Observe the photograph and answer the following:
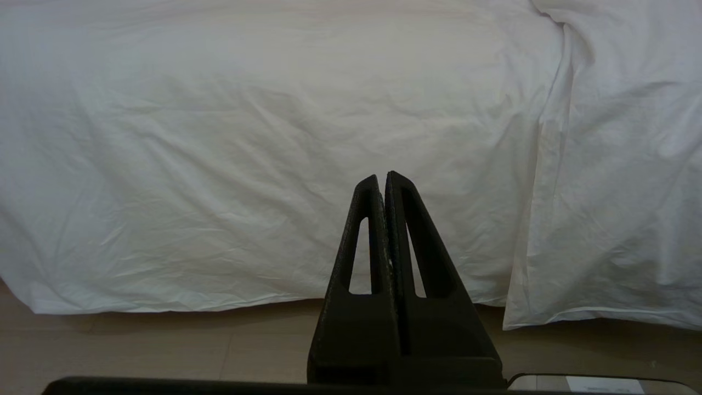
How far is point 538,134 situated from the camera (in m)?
0.514

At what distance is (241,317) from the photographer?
836 millimetres

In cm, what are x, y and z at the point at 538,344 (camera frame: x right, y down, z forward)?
(42.0, 32.0, 79.8)

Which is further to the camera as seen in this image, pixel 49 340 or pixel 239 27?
pixel 49 340

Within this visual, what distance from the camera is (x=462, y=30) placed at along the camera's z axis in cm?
57.8

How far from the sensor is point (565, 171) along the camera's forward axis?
19.19 inches

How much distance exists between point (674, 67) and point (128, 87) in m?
0.735

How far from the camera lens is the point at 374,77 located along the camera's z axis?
0.520m

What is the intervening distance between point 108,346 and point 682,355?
4.100 feet

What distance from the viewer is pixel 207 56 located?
0.524 m

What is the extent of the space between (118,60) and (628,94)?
696 millimetres

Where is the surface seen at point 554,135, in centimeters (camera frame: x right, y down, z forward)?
(27.3, -8.9, 47.9)

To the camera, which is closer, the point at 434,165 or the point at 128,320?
the point at 434,165

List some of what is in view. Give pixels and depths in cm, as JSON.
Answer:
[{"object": "duvet", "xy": [263, 153], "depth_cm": 53.2}]

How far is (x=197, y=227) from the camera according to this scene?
1.869 feet

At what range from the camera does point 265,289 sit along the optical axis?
663 mm

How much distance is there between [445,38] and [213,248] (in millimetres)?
499

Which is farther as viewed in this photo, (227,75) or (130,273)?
(130,273)
